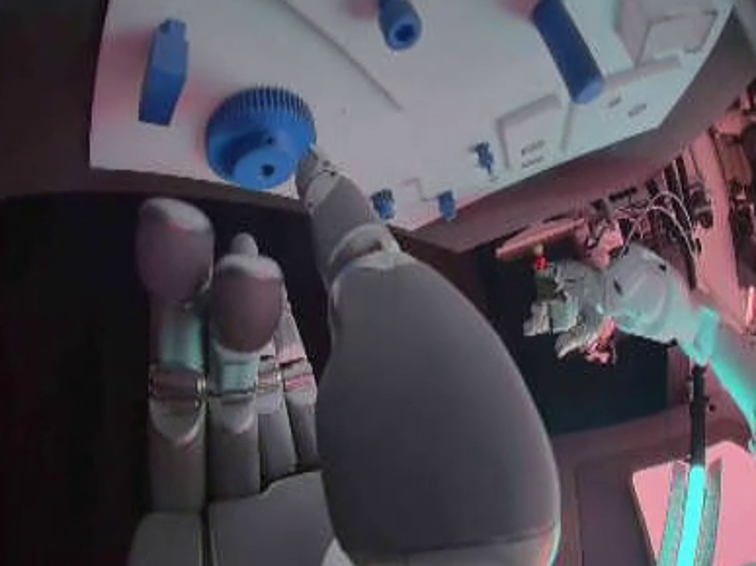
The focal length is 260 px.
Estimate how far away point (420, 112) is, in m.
0.141
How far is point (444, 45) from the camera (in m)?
0.091
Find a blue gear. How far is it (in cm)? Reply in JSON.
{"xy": [256, 139], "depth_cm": 10.9}
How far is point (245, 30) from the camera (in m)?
0.072
